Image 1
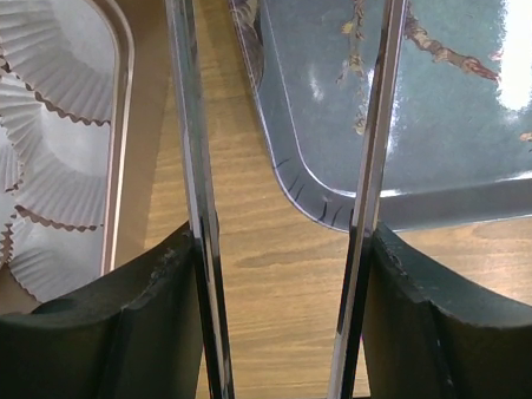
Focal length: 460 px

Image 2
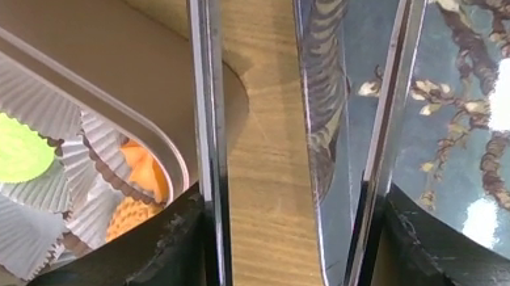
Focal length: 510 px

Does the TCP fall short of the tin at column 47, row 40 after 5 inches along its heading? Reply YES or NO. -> NO
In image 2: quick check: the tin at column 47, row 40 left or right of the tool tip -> Left
